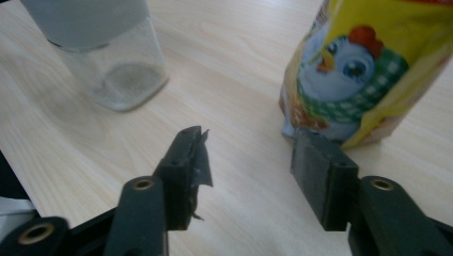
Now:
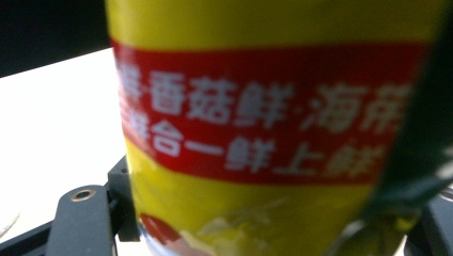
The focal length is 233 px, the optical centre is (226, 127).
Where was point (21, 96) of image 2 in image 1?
out of view
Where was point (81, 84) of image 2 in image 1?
out of view
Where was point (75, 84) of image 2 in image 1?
out of view
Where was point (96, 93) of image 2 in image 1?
out of view
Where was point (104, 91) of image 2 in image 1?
out of view
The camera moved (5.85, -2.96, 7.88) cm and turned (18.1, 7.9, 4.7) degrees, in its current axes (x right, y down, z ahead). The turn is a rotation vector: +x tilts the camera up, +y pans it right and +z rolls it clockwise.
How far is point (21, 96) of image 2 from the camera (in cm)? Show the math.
Match in image 1: out of view, so can't triangulate
Depth by eye ≈ 32.8 cm
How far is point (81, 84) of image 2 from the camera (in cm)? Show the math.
Match in image 1: out of view, so can't triangulate
Depth by eye ≈ 35.4 cm
